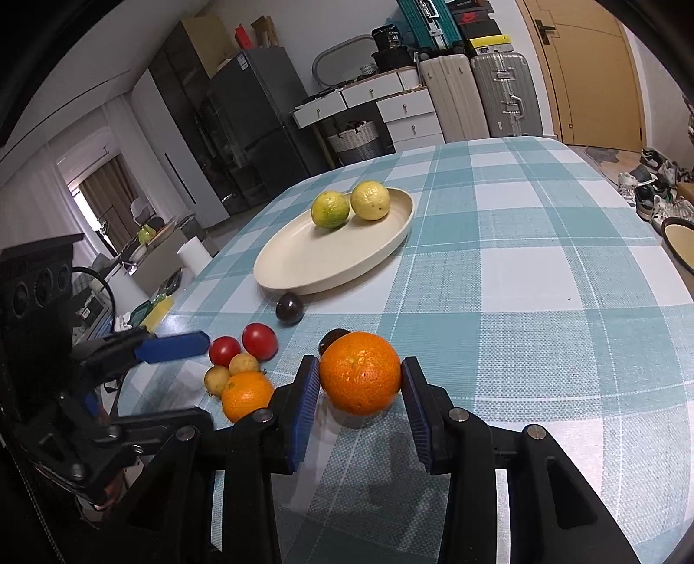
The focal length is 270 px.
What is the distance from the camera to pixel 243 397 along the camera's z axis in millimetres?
153

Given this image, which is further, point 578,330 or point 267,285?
point 267,285

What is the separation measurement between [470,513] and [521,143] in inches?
22.36

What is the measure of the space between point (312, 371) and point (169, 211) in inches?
145.10

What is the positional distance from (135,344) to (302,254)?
224mm

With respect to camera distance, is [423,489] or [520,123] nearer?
[423,489]

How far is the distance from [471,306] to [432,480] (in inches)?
4.64

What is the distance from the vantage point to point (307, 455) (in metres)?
0.141

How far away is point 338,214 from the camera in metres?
0.314

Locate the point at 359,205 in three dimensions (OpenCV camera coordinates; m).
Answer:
(0.000, -0.108, 0.293)

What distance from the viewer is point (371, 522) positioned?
0.100 metres

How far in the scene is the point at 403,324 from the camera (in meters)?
0.189

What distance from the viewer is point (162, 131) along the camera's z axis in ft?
6.484

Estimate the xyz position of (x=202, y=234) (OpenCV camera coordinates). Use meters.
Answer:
(-1.097, -0.460, 1.588)

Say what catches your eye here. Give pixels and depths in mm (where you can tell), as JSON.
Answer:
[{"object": "cream plate", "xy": [303, 264], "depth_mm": 301}, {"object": "checked tablecloth", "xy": [520, 269], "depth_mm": 181}, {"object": "dark plum", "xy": [332, 336]}]

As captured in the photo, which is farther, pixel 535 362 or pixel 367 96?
pixel 367 96

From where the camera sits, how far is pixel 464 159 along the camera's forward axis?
391 millimetres

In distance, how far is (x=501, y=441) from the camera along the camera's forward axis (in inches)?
2.65
